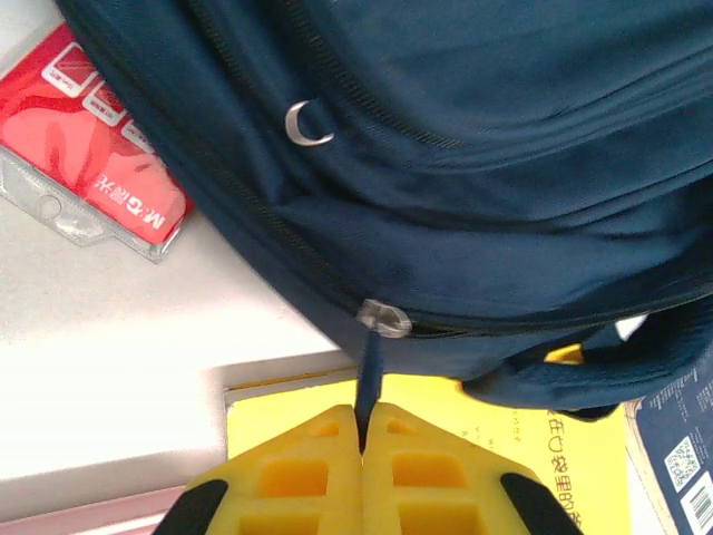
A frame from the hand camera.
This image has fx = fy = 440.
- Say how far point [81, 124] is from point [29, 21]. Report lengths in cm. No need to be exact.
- 4 centimetres.
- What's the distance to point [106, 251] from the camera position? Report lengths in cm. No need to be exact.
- 17 centimetres.
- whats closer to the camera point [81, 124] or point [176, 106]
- Point [176, 106].
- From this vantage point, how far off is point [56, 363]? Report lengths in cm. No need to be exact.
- 16 centimetres.
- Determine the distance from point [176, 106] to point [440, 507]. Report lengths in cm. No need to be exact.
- 12 centimetres.
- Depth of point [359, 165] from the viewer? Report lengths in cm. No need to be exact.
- 13 centimetres.
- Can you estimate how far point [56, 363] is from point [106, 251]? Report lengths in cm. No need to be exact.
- 4 centimetres.
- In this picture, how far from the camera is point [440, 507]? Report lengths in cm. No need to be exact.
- 6 centimetres.
